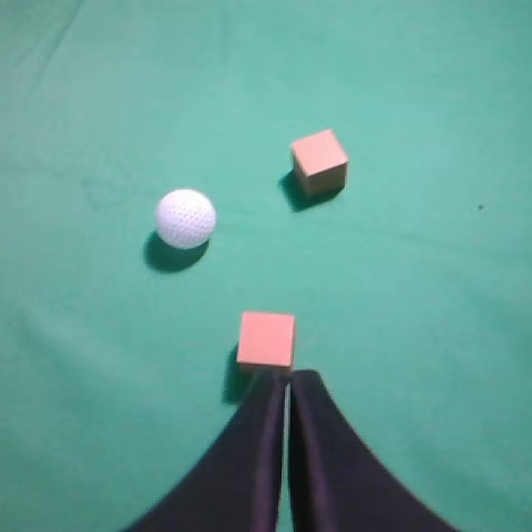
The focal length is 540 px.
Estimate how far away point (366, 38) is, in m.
0.47
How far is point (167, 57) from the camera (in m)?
0.47
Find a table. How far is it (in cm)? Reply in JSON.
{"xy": [507, 331], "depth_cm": 33.8}
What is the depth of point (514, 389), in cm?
32.2
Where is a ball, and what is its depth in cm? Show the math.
Position in the image: (186, 216)
Endpoints: (155, 219), (216, 219)
Size in the image = 216 - 155 = 61 px
True size ≈ 3.9 cm
Distance = focal length · true size / size in the image = 540 · 3.9 / 61 = 34.5 cm
